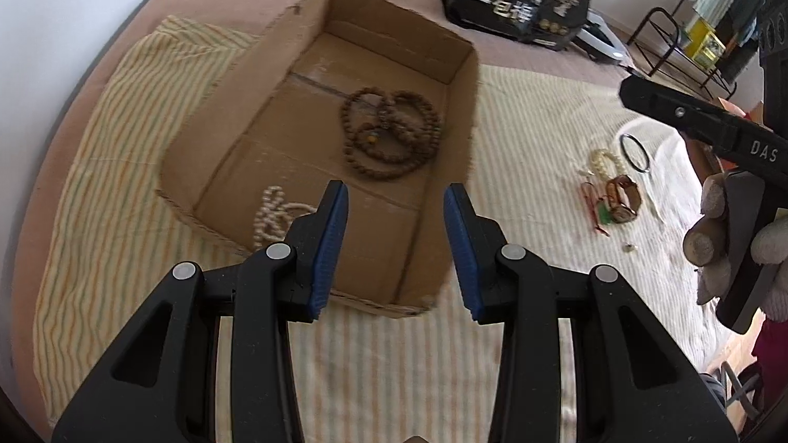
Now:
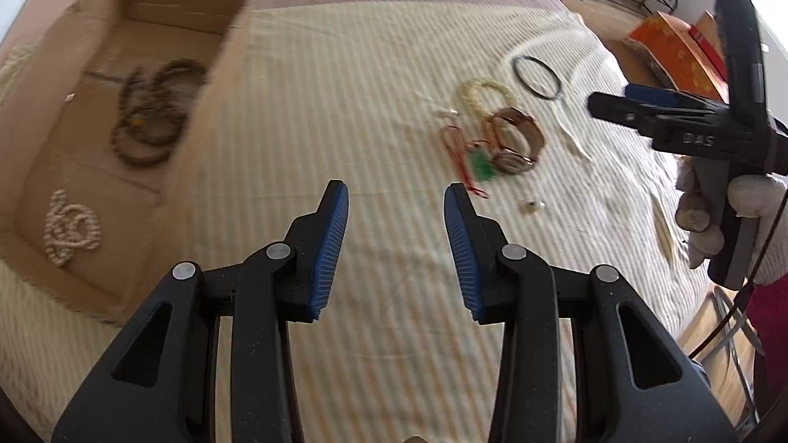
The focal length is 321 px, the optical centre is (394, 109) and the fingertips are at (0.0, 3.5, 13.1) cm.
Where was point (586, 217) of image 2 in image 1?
[658, 262]
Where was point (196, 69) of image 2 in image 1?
[421, 103]
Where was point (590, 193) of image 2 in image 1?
[661, 246]
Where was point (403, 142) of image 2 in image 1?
[561, 189]
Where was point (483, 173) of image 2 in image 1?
[604, 219]
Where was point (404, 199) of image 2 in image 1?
[563, 230]
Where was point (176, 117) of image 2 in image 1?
[409, 141]
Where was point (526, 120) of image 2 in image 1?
[632, 185]
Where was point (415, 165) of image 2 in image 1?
[568, 206]
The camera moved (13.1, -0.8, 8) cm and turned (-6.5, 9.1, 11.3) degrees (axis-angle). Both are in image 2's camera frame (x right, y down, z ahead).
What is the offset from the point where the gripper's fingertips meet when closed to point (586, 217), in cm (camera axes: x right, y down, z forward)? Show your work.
Match in image 1: (658, 262)
Lens distortion: too large to triangulate
Estimated depth ≈ 25.4 cm
Right of the camera ≈ 18.4 cm
Down from the camera ≈ 10.3 cm
Offset = (right, down, depth) - fingertips = (18.4, 10.3, 25.4) - (0.0, 3.5, 13.1) = (18.4, 6.8, 12.3) cm
Between the fingers? no
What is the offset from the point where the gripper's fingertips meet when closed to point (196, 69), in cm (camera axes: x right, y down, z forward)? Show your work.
Match in image 1: (421, 103)
Lens distortion: too large to triangulate
Estimated depth ≈ 22.3 cm
Right of the camera ≈ -16.0 cm
Down from the camera ≈ -3.2 cm
Offset = (right, down, depth) - fingertips = (-16.0, -3.2, 22.3) - (0.0, 3.5, 13.1) = (-16.0, -6.7, 9.2) cm
Between the fingers? no
